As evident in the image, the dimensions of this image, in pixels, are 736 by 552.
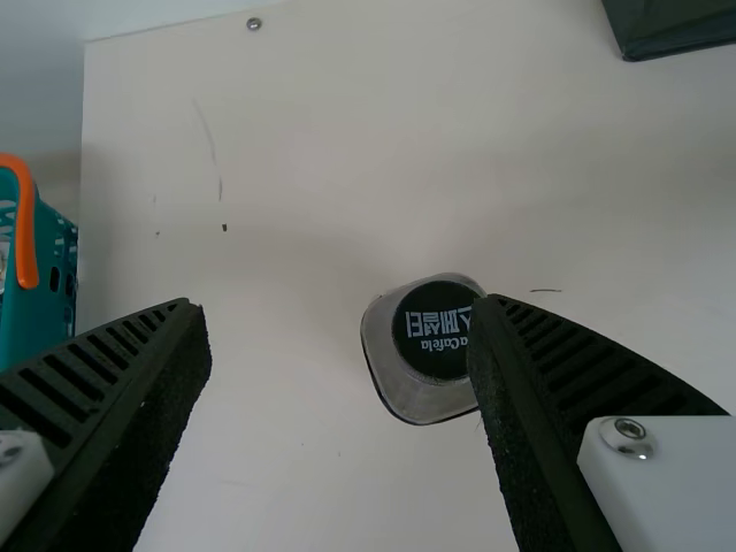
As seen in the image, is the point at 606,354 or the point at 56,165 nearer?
the point at 606,354

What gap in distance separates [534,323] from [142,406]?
85 mm

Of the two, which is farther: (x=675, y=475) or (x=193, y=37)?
(x=193, y=37)

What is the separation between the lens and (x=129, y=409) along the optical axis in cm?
7.9

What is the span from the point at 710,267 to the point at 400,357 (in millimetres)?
287

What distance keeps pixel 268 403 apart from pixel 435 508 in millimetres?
136

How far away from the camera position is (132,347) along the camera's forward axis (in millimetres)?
97

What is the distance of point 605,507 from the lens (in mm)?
61

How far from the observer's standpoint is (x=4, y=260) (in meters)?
0.36

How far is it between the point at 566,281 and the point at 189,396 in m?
0.29

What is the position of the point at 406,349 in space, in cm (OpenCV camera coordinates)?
(1.4, 3.0, 16.7)

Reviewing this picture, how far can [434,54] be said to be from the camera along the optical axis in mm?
397

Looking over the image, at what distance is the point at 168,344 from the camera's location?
0.327ft

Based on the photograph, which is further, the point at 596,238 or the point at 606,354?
the point at 596,238

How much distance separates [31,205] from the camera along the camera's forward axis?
32.2cm

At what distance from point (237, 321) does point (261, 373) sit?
0.147 ft

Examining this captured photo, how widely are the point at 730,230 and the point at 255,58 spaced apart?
1.371ft

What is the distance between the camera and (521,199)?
0.35 metres

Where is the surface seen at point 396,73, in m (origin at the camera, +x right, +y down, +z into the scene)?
(0.025, -0.173, 0.395)

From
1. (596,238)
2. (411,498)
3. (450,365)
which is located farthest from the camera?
(596,238)

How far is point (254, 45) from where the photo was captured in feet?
1.37

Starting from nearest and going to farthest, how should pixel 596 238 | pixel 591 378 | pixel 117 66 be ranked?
pixel 591 378, pixel 596 238, pixel 117 66

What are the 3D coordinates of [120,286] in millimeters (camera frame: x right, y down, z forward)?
(-202, 14, 363)
